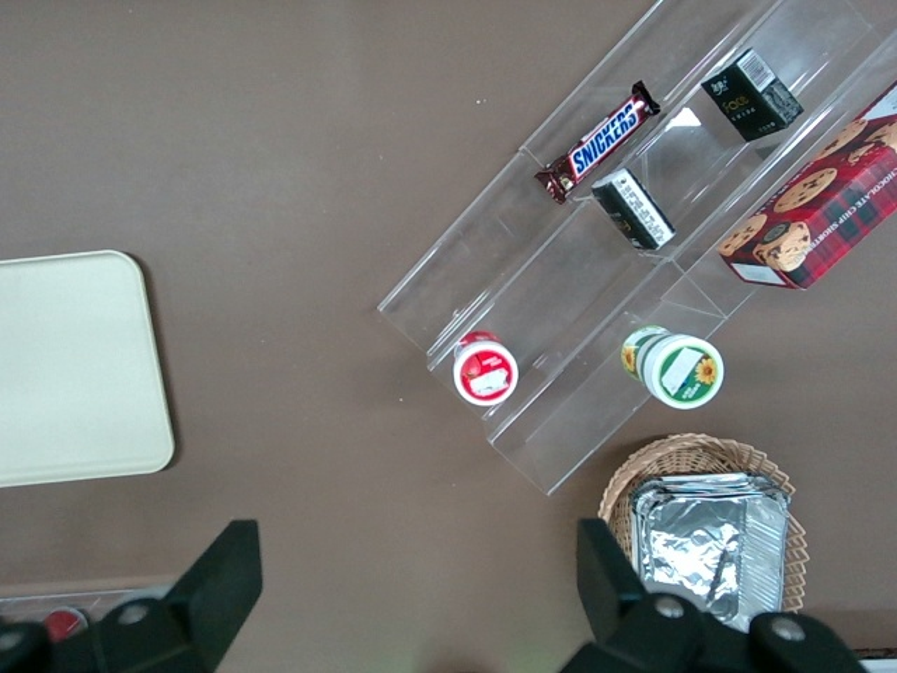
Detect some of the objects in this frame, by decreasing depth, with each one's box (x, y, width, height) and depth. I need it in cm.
- round wicker basket: [598, 435, 211, 176], 64.0 cm
- clear plastic organizer: [380, 0, 517, 494], 62.1 cm
- silver foil package: [632, 473, 157, 158], 61.5 cm
- chocolate candy bar: [535, 81, 125, 122], 49.4 cm
- small black box: [591, 168, 85, 82], 43.9 cm
- white red container: [453, 331, 66, 76], 43.6 cm
- white green container: [621, 325, 104, 84], 38.6 cm

